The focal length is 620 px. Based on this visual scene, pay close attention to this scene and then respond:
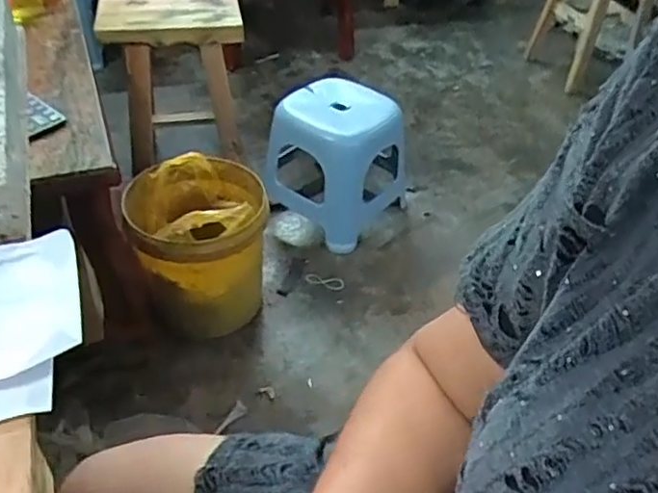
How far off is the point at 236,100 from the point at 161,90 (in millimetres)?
264

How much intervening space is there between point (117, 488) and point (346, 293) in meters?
0.95

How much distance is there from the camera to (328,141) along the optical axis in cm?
141.6

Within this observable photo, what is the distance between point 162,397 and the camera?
1233mm

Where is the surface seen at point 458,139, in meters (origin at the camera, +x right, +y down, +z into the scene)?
(0.420, -0.349, 1.997)

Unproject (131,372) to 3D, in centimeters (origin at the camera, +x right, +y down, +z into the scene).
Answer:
(-38.5, 24.5, 122.2)

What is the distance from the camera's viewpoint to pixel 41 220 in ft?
3.36

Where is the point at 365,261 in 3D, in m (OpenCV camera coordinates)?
(0.090, 0.037, 1.510)

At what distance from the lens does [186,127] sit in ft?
5.50

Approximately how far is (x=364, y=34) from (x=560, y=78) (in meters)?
0.78

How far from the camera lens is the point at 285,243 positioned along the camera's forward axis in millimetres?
1551

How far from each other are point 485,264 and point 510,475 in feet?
0.41

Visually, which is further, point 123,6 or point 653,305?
point 123,6

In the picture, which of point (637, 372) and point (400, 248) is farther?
point (400, 248)

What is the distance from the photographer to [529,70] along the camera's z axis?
2.39 meters

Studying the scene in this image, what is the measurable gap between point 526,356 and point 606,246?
2.23 inches

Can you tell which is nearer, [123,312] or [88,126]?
[88,126]

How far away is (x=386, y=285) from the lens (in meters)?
1.45

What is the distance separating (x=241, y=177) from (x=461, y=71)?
1.34 meters

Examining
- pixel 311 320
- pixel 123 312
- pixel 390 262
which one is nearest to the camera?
pixel 123 312

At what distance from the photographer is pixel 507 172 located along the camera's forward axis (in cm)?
185.6

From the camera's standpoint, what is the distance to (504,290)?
0.980ft

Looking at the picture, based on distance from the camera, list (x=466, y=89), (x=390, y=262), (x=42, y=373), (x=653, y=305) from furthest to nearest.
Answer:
1. (x=466, y=89)
2. (x=390, y=262)
3. (x=42, y=373)
4. (x=653, y=305)
